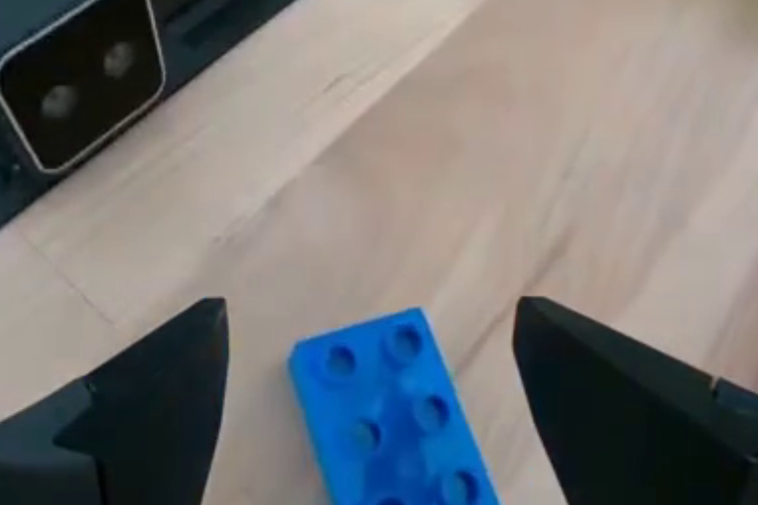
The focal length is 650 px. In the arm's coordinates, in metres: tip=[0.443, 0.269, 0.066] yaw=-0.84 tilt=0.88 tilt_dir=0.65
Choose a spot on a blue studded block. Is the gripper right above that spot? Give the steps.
Blue studded block: pixel (404, 440)
Where the gripper would land: (343, 376)
Offset right in the picture ~ 0.013 m
Offset up in the picture ~ -0.013 m
Picture right, in the arm's axes = (cos(yaw), sin(yaw)) = (cos(-0.84), sin(-0.84)) = (0.667, -0.745)
Picture up, in the arm's axes = (-sin(yaw), cos(yaw)) = (0.745, 0.667)
Move = offset right * picture right + offset up * picture up = 0.013 * (0.667, -0.745) + (-0.013) * (0.745, 0.667) = (-0.001, -0.018) m
Goal = tip + move = (0.443, 0.269) + (-0.001, -0.018) = (0.442, 0.251) m
Distance to move = sqrt((-0.001)**2 + (-0.018)**2) = 0.018 m
Lined up (within 0.02 m)? 0.018 < 0.02, so yes
